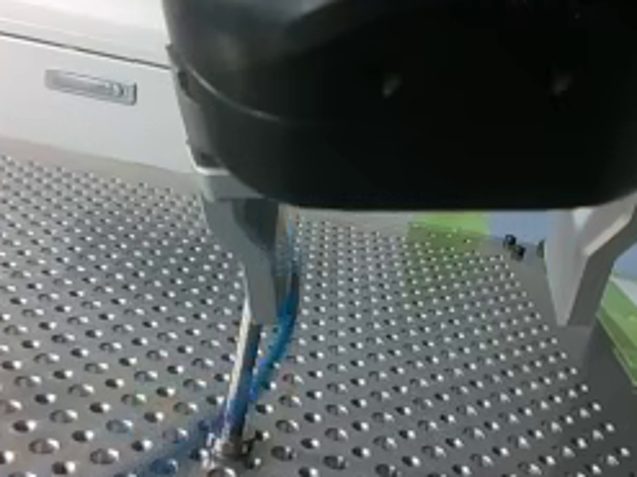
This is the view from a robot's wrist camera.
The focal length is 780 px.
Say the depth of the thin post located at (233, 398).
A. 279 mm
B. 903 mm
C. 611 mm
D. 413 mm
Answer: A
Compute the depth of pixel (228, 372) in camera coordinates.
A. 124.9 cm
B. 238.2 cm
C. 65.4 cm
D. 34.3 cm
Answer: D
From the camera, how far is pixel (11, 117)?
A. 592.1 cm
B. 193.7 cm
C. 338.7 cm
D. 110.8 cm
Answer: D
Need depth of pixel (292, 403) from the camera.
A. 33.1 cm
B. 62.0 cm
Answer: A
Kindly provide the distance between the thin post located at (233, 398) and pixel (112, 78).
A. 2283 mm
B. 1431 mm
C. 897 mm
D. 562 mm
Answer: C
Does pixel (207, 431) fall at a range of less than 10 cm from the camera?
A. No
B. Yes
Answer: A
